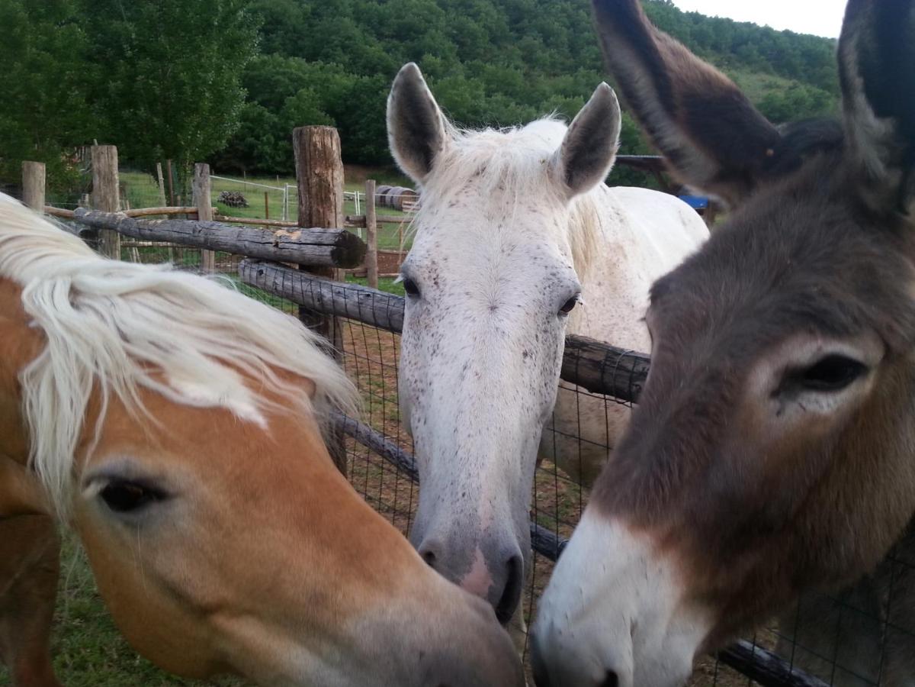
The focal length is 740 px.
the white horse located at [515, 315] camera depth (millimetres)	1010
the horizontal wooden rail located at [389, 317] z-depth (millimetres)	1320
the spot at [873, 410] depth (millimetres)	730
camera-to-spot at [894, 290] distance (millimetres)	721
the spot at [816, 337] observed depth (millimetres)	704
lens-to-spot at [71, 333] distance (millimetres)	791
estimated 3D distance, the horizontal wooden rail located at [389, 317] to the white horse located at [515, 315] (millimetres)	370
